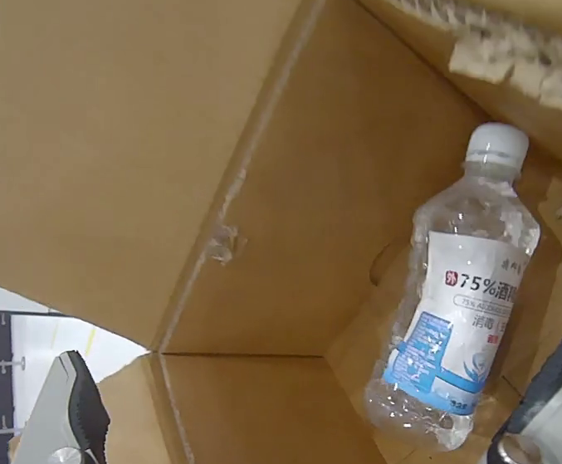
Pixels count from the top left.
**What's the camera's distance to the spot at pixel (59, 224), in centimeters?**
Depth: 21.9 centimeters.

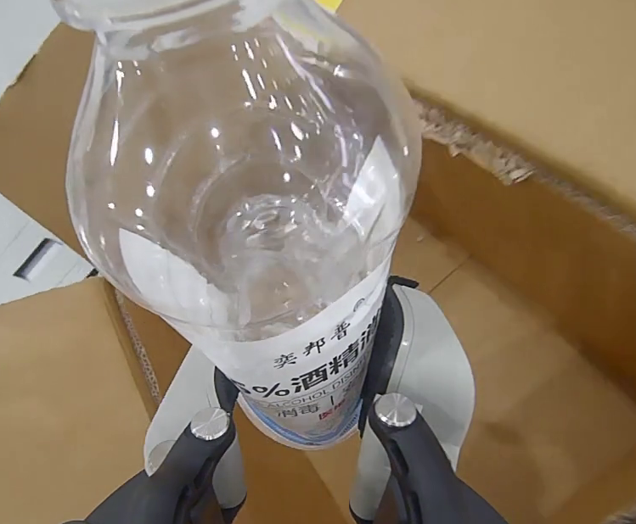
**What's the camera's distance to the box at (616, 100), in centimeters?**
Depth: 17.0 centimeters.

